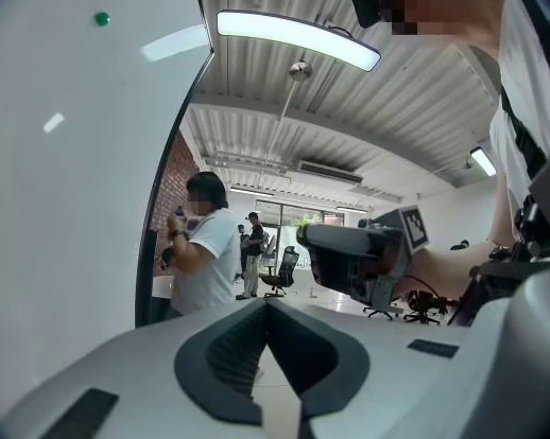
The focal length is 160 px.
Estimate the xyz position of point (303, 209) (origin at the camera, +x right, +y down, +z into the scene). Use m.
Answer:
(0.815, -0.291, 4.577)

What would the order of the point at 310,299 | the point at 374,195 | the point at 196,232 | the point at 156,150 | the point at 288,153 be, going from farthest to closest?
the point at 374,195 → the point at 310,299 → the point at 288,153 → the point at 196,232 → the point at 156,150

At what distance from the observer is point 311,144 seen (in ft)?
9.14

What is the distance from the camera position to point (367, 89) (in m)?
1.46

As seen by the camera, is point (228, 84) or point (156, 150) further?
point (228, 84)

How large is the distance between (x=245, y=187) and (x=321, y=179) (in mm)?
2126

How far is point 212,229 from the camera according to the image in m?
0.74

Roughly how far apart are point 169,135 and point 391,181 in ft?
15.73

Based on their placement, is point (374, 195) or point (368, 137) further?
point (374, 195)

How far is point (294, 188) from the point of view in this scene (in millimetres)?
4353

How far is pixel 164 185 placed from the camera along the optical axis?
173.9 cm

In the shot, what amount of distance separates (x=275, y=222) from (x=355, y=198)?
251.8 centimetres

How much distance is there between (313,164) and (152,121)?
3263mm

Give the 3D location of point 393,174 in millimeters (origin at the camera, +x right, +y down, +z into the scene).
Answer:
(2843, -1064, 3288)

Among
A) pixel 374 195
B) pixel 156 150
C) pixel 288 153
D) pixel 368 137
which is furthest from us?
pixel 374 195

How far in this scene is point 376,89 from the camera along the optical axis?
142.4 centimetres

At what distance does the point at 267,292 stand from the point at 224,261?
3234 millimetres

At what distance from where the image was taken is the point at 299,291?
13.867 ft

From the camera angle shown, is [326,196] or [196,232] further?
[326,196]

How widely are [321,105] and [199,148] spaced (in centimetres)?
261.2

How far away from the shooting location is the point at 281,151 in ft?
10.17

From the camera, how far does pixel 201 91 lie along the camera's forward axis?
1.68 meters

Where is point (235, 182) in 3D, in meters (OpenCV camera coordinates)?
(-1.141, -1.058, 4.428)
